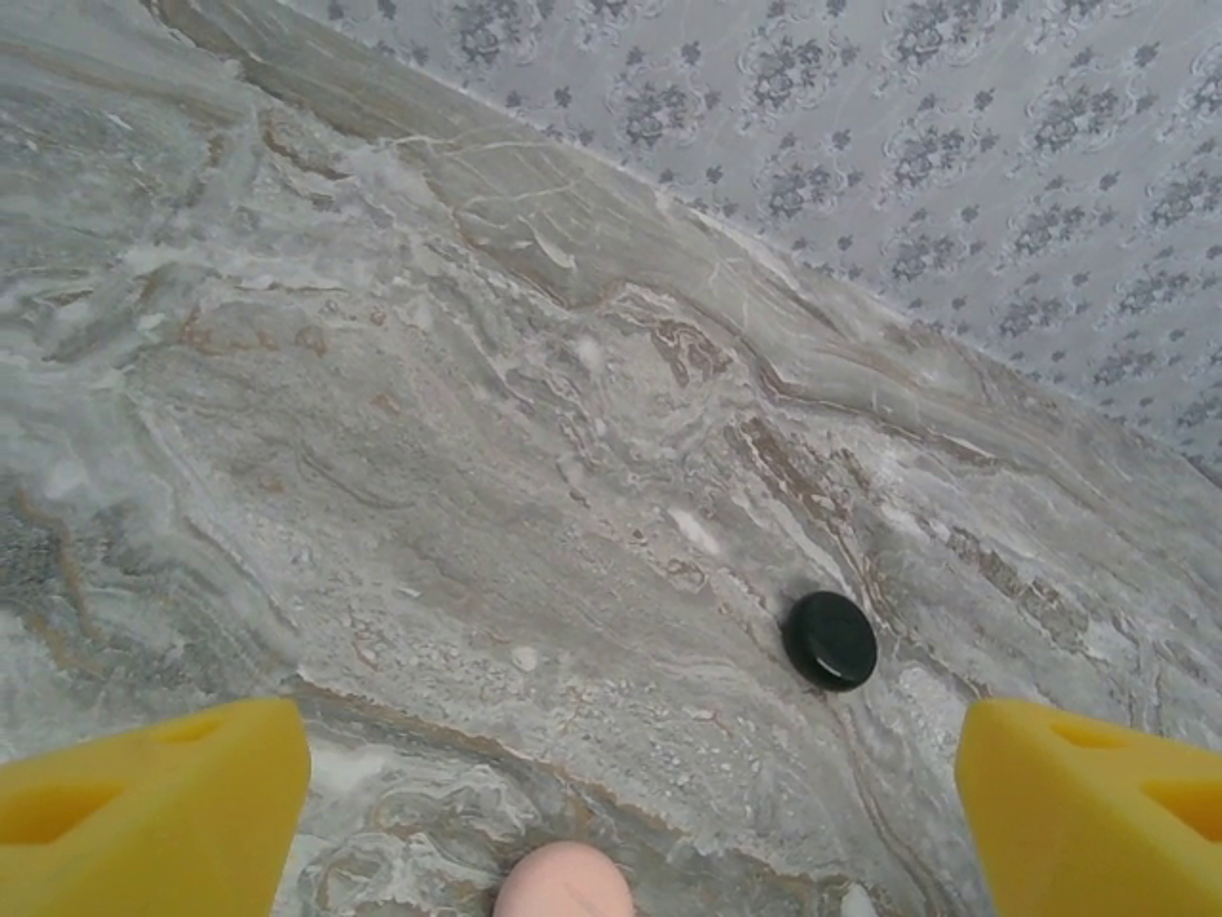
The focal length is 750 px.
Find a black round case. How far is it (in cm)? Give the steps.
Pixel: (831, 640)
Edges: (792, 603), (868, 678)
Size in pixels = sqrt((868 - 792)**2 + (678 - 603)**2) = 107 px
Real size ~ 5.0 cm
Depth = focal length * real size / size in pixels = 750 * 5.0 / 107 = 35.0 cm
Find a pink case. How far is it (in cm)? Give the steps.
Pixel: (564, 885)
Edges: (505, 878), (625, 878)
Size in pixels = 625 - 505 = 120 px
Real size ~ 4.2 cm
Depth = focal length * real size / size in pixels = 750 * 4.2 / 120 = 26.2 cm
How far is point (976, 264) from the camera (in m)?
0.569
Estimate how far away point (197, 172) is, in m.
0.347
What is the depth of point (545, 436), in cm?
36.4
